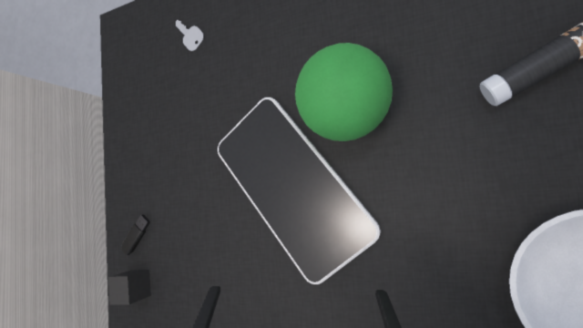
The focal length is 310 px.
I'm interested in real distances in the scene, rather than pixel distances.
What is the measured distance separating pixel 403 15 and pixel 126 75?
11.52 inches

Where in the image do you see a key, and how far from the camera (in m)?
(191, 36), 0.316 m

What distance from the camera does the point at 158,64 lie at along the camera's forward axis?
13.18 inches

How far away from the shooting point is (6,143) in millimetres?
511

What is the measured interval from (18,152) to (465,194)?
0.653 metres

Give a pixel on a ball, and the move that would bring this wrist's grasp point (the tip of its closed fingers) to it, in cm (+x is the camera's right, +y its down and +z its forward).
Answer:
(343,92), offset (2.9, -10.6, 3.4)

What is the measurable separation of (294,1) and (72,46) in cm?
206.4

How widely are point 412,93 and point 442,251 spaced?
11.7 centimetres

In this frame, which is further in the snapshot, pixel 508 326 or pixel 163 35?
pixel 163 35

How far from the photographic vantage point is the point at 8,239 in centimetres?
49.8

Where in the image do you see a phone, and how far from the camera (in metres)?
(297, 192), 0.257 metres

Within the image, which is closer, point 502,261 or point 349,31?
point 502,261

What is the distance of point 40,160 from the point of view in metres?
0.553

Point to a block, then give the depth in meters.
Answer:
[129,287], 0.299 meters

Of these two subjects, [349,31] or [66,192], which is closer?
[349,31]

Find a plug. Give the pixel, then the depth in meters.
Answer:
[135,235], 0.323 meters

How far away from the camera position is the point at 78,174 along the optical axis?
612 millimetres

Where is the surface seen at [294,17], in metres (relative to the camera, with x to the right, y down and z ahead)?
(0.003, -0.129, 0.277)

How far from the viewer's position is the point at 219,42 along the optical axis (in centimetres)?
30.6

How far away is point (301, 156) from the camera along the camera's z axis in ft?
0.846

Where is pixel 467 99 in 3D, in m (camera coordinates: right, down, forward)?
(0.124, -0.045, 0.222)

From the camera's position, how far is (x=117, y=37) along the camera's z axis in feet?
1.185
